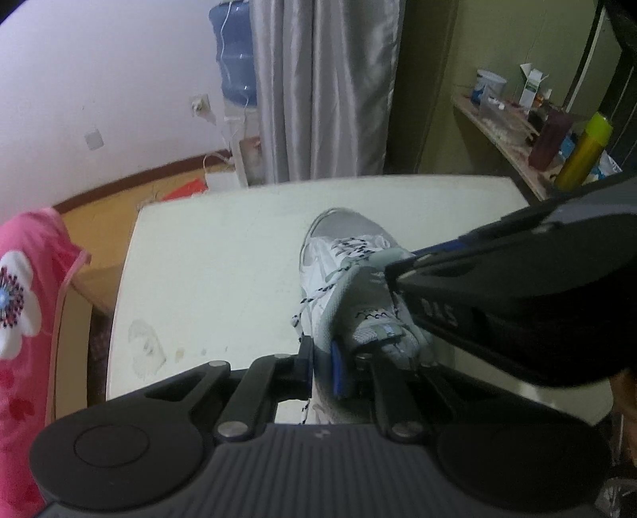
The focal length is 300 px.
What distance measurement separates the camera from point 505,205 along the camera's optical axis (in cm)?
37.0

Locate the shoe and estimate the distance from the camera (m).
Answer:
(350, 287), 0.150 m

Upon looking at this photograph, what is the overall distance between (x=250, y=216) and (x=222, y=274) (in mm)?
84

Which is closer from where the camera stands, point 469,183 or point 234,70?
point 469,183

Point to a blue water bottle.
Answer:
[233, 55]

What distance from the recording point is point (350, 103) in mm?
582

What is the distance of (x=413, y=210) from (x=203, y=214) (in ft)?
0.865

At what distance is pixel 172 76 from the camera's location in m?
0.849

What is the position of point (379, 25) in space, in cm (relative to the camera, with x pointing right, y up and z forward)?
(11.5, 49.1, 42.9)

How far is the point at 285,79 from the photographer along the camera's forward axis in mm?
686

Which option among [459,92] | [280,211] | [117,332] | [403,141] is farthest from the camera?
[403,141]

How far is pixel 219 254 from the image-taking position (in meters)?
0.318

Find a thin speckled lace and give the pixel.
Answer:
(296, 321)

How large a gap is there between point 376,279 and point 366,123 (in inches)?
22.83

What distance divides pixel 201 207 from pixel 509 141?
0.739m

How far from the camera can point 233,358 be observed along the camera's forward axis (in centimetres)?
25.6

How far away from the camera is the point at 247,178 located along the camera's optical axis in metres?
1.085

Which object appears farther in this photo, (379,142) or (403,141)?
(403,141)

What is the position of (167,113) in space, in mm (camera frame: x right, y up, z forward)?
(-634, 655, 977)

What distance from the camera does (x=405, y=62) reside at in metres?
0.753
